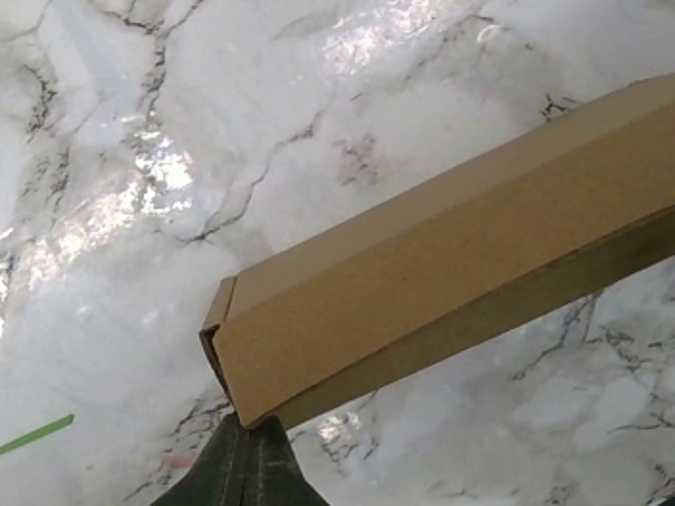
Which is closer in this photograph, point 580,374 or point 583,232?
point 583,232

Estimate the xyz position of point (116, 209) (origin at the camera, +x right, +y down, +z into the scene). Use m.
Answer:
(-0.066, -0.013, 0.222)

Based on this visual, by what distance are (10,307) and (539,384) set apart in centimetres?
16.4

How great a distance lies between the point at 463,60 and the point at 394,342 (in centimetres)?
12.2

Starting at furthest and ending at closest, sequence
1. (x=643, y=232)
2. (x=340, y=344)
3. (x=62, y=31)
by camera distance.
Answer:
(x=62, y=31)
(x=643, y=232)
(x=340, y=344)

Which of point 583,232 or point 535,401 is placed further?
point 535,401

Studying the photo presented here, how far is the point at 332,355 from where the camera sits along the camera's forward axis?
0.437 feet

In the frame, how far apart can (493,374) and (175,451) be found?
102 millimetres

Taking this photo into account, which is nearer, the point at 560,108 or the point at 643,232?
the point at 643,232

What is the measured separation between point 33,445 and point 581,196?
0.18m

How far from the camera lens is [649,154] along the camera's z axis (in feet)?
0.47

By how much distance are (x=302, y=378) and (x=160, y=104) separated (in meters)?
0.12

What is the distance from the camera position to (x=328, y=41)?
22.4 cm

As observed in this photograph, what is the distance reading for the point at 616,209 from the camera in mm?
137

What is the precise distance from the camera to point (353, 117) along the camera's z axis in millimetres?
226

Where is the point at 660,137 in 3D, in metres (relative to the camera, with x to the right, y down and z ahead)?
(0.059, -0.021, 0.144)

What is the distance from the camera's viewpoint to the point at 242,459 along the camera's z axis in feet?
0.38

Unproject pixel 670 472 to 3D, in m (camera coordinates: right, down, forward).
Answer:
(0.105, 0.070, 0.238)

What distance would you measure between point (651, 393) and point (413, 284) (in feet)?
0.44

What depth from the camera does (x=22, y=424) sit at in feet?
0.73

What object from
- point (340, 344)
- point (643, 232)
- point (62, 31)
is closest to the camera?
point (340, 344)

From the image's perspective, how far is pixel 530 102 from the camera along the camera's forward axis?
0.23 meters

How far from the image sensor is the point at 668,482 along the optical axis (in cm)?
23.8
